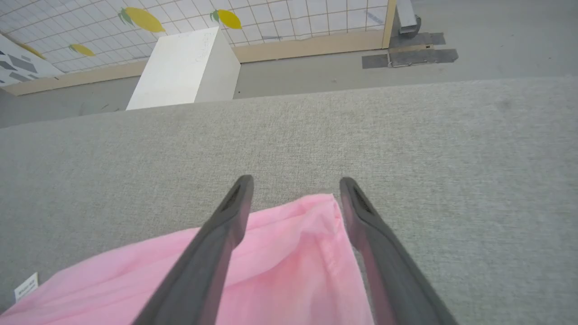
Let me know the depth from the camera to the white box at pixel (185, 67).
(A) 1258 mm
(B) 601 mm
(B) 601 mm
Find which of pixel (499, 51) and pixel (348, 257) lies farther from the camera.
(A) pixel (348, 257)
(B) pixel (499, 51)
(B) pixel (499, 51)
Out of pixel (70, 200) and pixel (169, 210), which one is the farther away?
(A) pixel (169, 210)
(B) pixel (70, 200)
(B) pixel (70, 200)
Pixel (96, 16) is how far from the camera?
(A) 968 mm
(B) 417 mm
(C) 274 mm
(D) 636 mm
(D) 636 mm
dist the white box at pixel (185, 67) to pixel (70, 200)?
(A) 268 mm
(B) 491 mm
(B) 491 mm
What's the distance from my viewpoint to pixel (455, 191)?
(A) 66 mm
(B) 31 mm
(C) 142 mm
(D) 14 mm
(C) 142 mm
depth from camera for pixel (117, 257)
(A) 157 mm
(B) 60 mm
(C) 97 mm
(A) 157 mm
